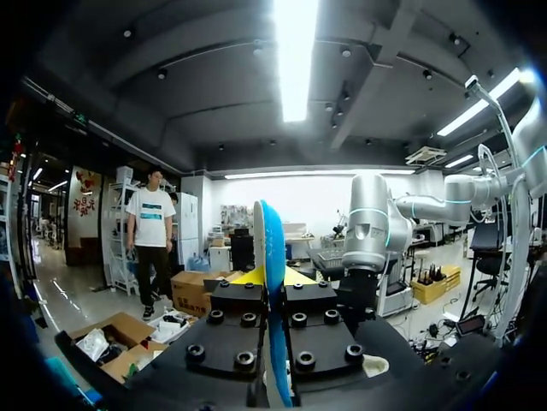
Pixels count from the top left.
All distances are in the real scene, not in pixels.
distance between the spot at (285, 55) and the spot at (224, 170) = 4.01 meters.
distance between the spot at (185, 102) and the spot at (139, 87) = 1.00 meters.
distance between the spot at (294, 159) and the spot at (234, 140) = 1.68 meters.
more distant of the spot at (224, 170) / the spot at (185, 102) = The spot at (224, 170).
